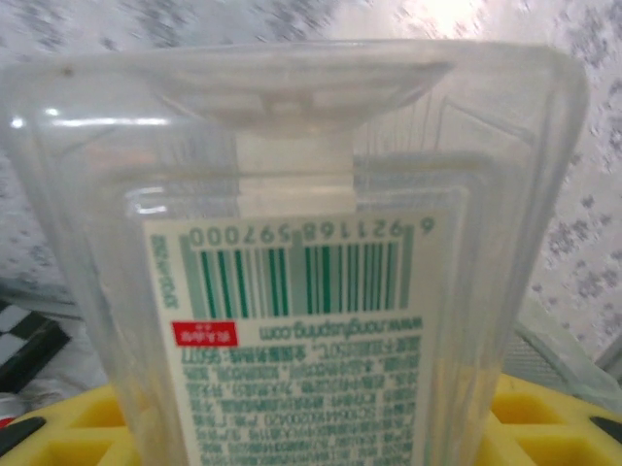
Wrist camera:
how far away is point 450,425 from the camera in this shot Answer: 60 mm
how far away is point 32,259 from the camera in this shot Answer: 579 mm
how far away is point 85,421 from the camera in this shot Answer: 63 mm
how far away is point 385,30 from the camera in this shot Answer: 303 mm
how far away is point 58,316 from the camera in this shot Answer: 605 mm
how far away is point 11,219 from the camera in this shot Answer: 527 mm
